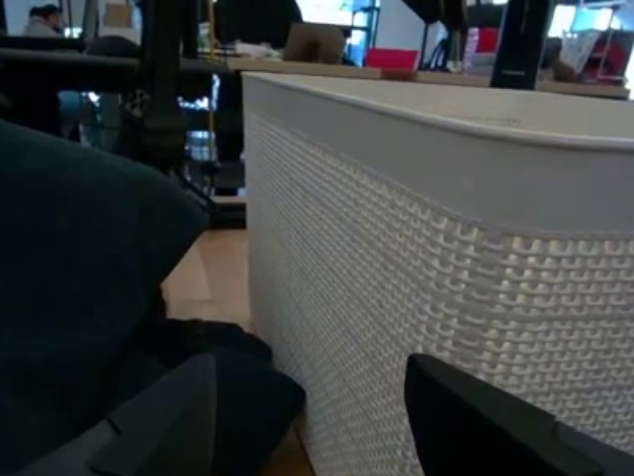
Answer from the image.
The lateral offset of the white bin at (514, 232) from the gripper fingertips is 5.5 cm to the right.
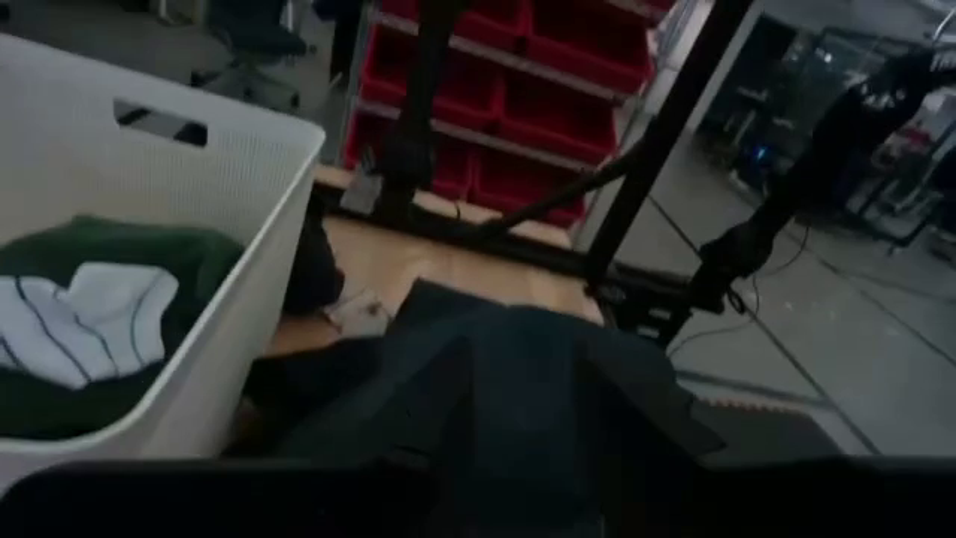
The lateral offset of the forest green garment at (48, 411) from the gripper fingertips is 25.1 cm to the left.
